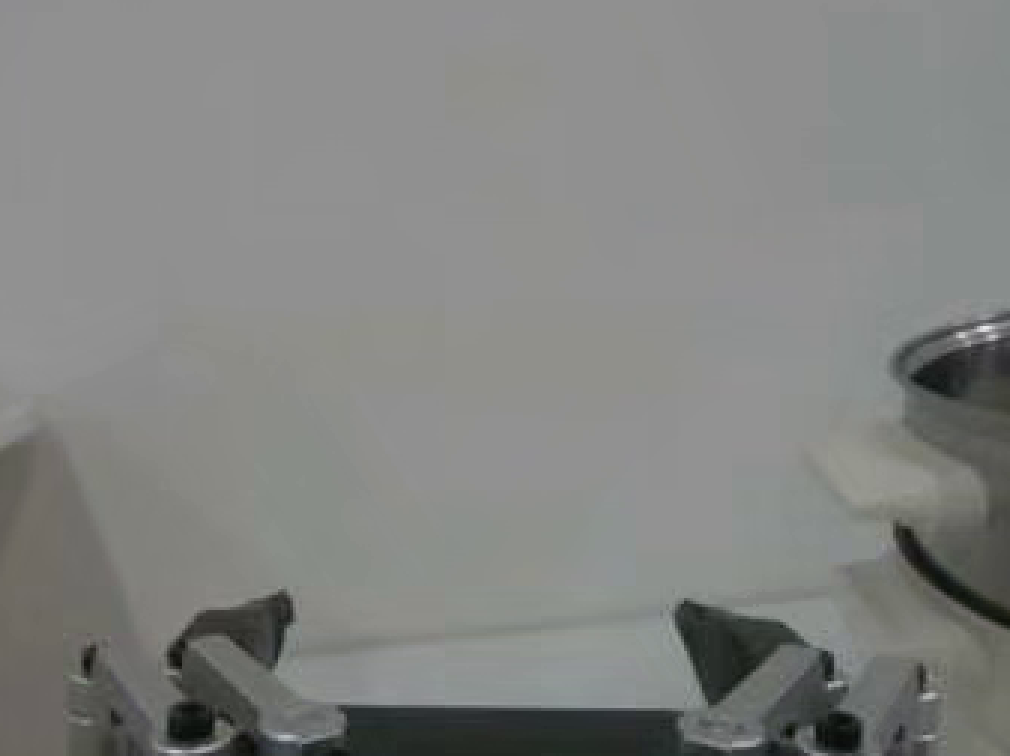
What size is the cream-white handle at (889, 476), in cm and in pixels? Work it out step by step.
Real size: about 6.5 cm
Endpoints: (828, 439), (968, 524)
Size in the image = sqrt((968 - 828)^2 + (524 - 439)^2) = 164 px
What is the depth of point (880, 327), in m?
0.669
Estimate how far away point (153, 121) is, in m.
0.653
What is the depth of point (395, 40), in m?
0.641
